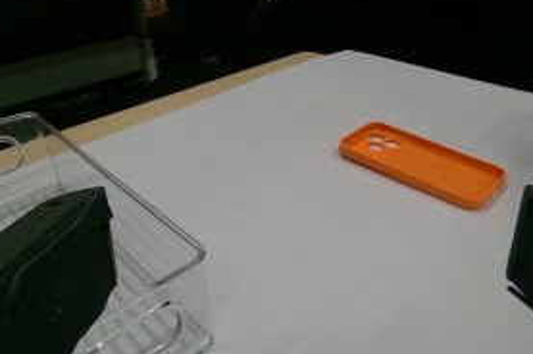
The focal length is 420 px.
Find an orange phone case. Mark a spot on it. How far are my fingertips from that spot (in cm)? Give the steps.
Where the fingertips would meet: pixel (321, 209), depth ≈ 11.2 cm
Orange phone case: pixel (424, 164), depth ≈ 42.2 cm
Forward = object depth - fingertip depth = 42.2 - 11.2 = 31.0 cm
Right of the fingertips ≈ 13.1 cm
Down from the fingertips ≈ -4.0 cm
Total distance = √(forward² + right² + down²) = √(31.0² + 13.1² + (-4.0)²) = 33.9 cm
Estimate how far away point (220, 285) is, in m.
0.294
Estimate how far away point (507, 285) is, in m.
0.291
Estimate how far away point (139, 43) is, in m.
1.780
